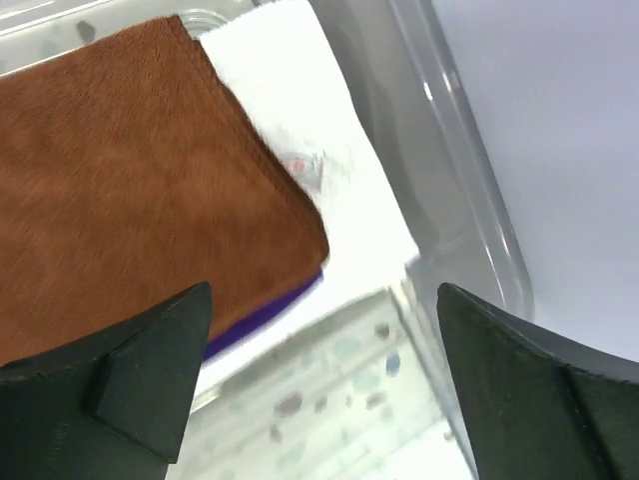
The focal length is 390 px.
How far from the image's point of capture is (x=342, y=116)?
22.0cm

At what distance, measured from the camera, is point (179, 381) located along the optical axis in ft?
0.381

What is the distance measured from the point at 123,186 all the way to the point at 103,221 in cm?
1.8

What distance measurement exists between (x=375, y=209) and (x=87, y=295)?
154mm

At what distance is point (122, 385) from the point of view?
85 mm

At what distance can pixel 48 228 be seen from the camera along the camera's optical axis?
0.167m

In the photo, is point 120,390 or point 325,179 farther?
point 325,179

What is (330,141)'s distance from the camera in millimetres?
221

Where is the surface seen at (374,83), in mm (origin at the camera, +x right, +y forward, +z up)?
(27, 221, 92)

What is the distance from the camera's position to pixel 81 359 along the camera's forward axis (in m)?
0.077

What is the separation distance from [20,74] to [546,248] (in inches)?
9.81

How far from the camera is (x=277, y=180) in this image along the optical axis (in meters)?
0.182

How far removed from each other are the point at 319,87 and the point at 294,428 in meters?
0.221

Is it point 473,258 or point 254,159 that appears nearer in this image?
point 254,159

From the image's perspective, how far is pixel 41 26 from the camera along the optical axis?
0.202 metres

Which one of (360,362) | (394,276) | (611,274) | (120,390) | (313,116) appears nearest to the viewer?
(120,390)

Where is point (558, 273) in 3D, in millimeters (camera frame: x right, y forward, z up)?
(116, 196, -14)

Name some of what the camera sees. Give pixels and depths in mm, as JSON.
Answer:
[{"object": "purple towel", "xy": [265, 315], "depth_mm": 215}]
